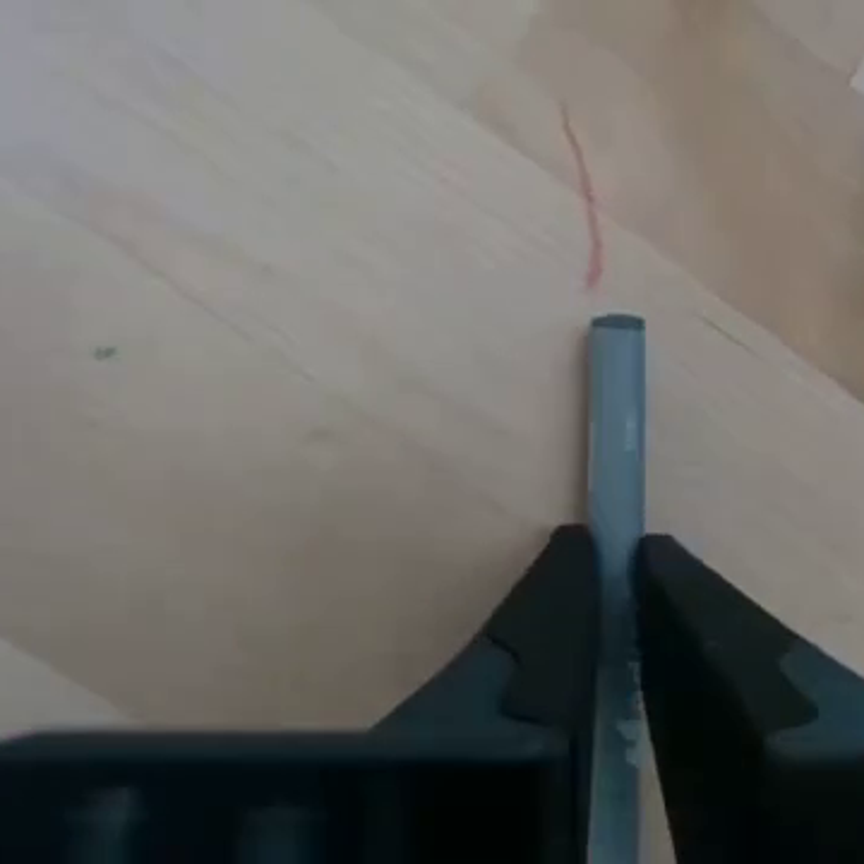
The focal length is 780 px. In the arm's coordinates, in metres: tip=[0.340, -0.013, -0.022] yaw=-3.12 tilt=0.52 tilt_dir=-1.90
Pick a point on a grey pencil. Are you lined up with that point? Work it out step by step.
Grey pencil: at (618, 433)
Going straight down, the gripper lands at: (621, 562)
Gap right in the image ≈ -0.005 m
Gap up in the image ≈ 0.017 m
Image right, in the arm's axes = (cos(yaw), sin(yaw)) = (cos(-3.12), sin(-3.12)) = (-1.000, -0.022)
Image up, in the arm's axes = (-sin(yaw), cos(yaw)) = (0.022, -1.000)
Move = gap right * image right + gap up * image up = -0.005 * (-1.000, -0.022) + 0.017 * (0.022, -1.000) = (0.005, -0.017) m
Target = tip + move = (0.340, -0.013) + (0.005, -0.017) = (0.345, -0.030) m
Distance to move = sqrt(0.005^2 + (-0.017)^2) = 0.018 m
Lined up (within 0.02 m)? 0.018 < 0.02, so yes
